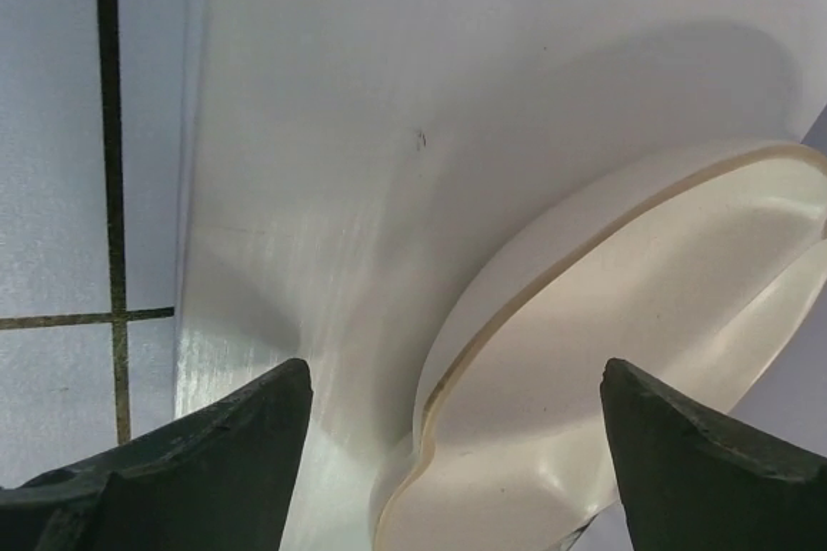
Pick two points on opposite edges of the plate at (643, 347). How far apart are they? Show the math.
Real size ≈ 16.9 cm
Edges: (372, 522), (826, 160)
Apparent size = √((826 − 372)² + (522 − 160)²) = 581 px
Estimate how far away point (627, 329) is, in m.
0.206
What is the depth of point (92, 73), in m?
0.088
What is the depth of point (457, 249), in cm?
15.8
